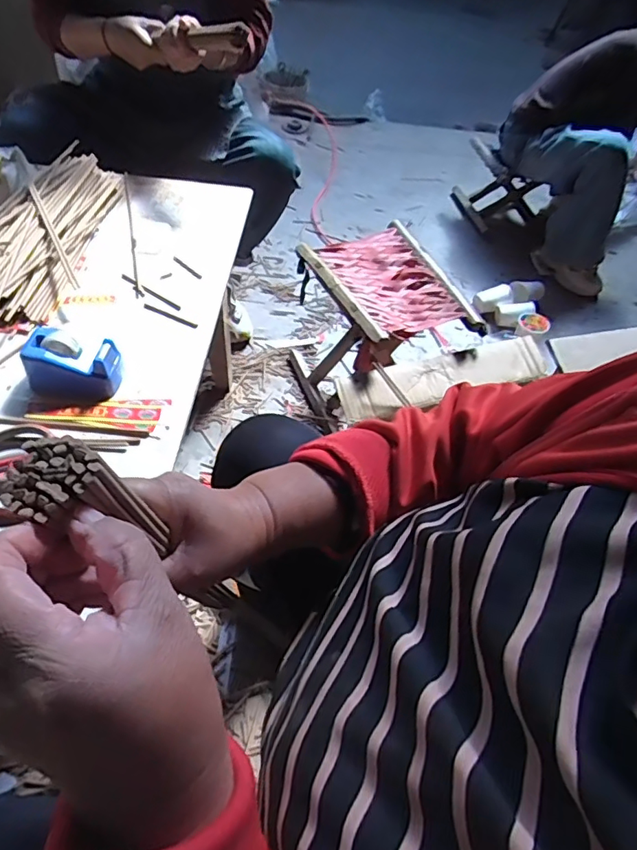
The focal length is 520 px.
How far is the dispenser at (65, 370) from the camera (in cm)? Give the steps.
Opposite edges: (21, 362), (122, 362)
Physical size ≈ 11.4 cm
Size in the image = 122 − 21 = 101 px
Depth = focal length × physical size / size in the image = 520 × 11.4 / 101 = 58.7 cm
